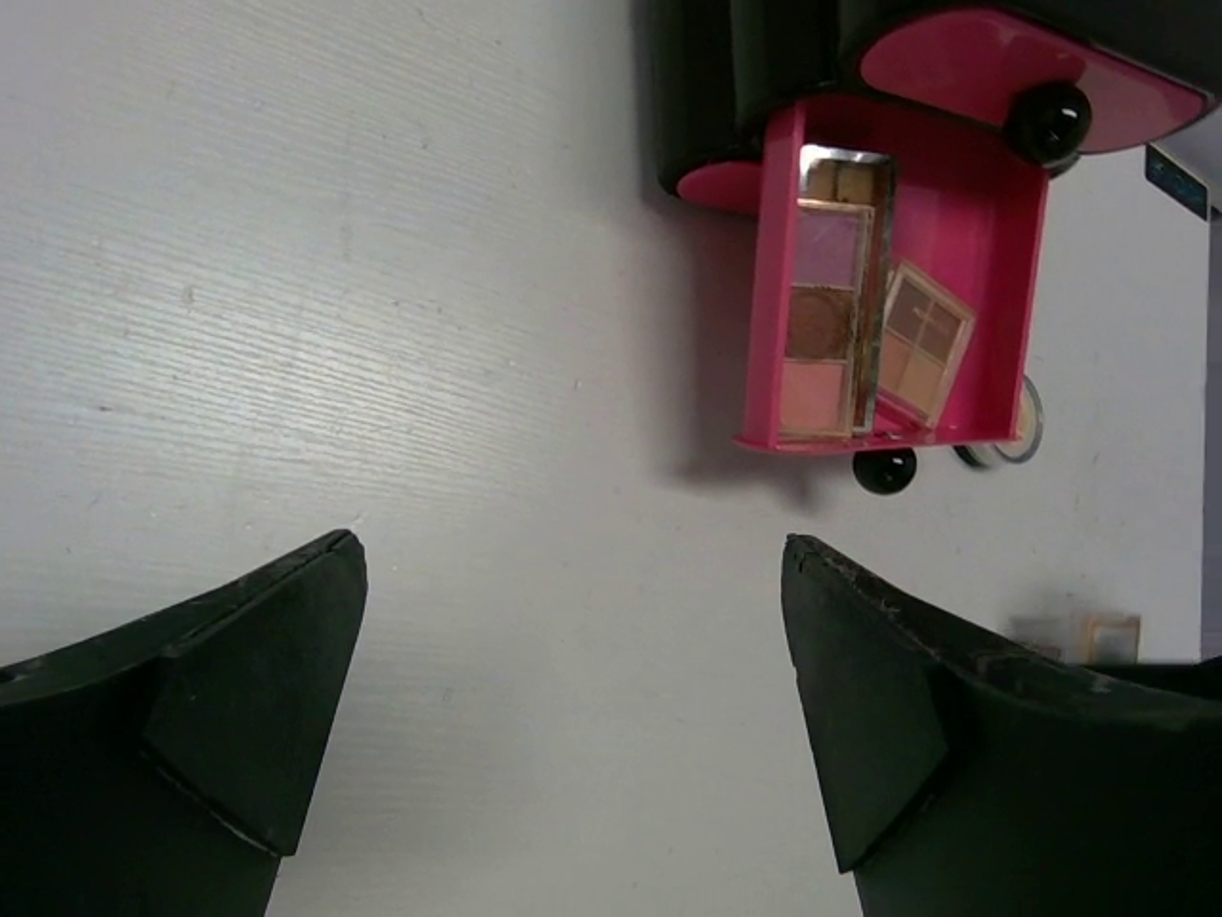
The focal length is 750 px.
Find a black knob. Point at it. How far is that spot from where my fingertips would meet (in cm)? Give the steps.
Where the fingertips would meet: pixel (569, 550), depth ≈ 14.9 cm
Black knob: pixel (884, 472), depth ≈ 36.8 cm
Ahead = object depth - fingertip depth = 36.8 - 14.9 = 21.9 cm
Right of the fingertips ≈ 14.7 cm
Down from the fingertips ≈ -1.3 cm
Distance = sqrt(ahead^2 + right^2 + down^2) = sqrt(21.9^2 + 14.7^2 + (-1.3)^2) = 26.4 cm
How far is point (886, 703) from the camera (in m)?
0.09
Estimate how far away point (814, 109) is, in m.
0.31
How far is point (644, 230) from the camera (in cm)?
38.4
